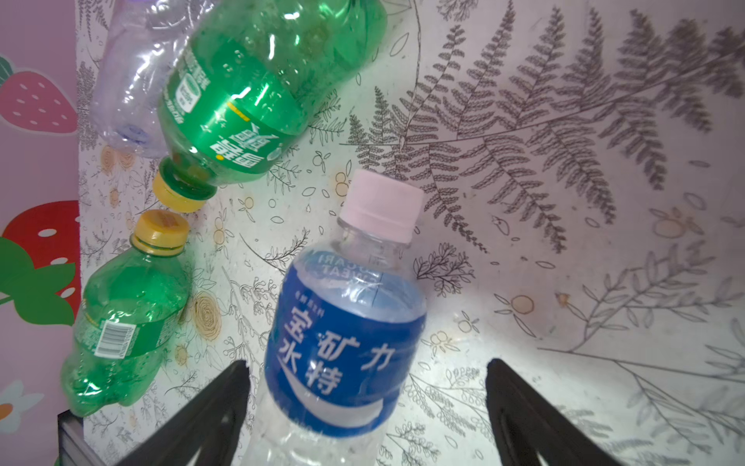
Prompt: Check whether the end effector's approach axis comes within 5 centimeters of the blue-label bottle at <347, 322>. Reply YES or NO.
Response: YES

